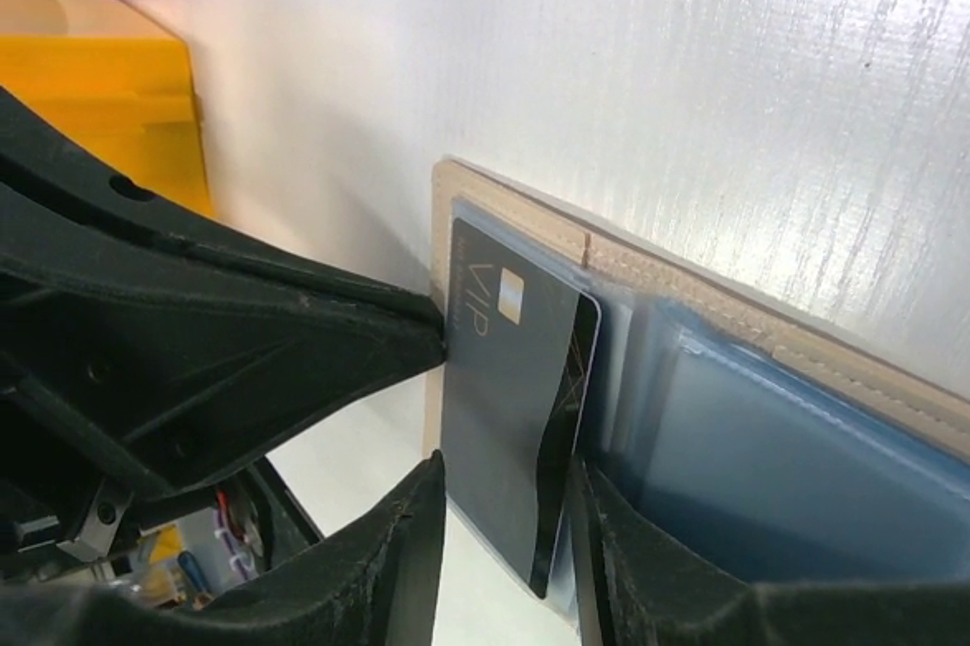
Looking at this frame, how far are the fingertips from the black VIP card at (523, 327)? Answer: About 3.4 centimetres straight-line.
